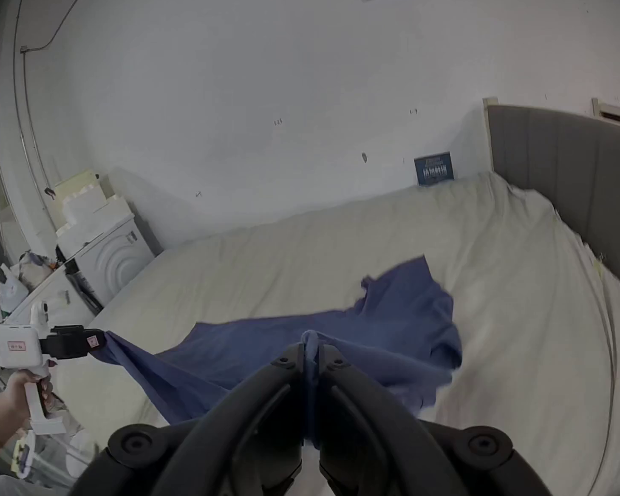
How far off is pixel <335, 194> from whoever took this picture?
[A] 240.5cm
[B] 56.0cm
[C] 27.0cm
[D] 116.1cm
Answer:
D
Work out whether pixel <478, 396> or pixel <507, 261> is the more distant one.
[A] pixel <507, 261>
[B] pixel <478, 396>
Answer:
A
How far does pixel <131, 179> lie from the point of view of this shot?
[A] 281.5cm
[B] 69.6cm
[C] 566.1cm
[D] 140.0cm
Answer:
D
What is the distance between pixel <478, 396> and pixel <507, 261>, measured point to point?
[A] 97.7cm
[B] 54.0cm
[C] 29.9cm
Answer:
C
